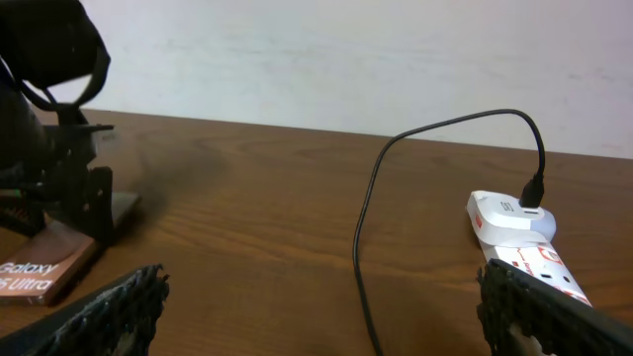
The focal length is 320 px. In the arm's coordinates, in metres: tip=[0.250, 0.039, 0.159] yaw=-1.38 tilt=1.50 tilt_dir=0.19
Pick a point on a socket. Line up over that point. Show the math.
Socket: at (514, 222)
Where the gripper would land: below the picture
Error right in the picture ≈ 0.195 m
Error up in the picture ≈ 0.184 m
Picture right, in the arm's axes = (cos(yaw), sin(yaw)) = (cos(-1.38), sin(-1.38)) = (0.190, -0.982)
Picture up, in the arm's axes = (-sin(yaw), cos(yaw)) = (0.982, 0.190)
Move = error right × picture right + error up × picture up = 0.195 × (0.190, -0.982) + 0.184 × (0.982, 0.190) = (0.218, -0.157) m
Target = tip + move = (0.250, 0.039) + (0.218, -0.157) = (0.468, -0.118) m
Distance to move = √(0.218² + (-0.157)²) = 0.269 m
Lined up to begin with (within 0.02 m)? 0.269 ≥ 0.02, so no
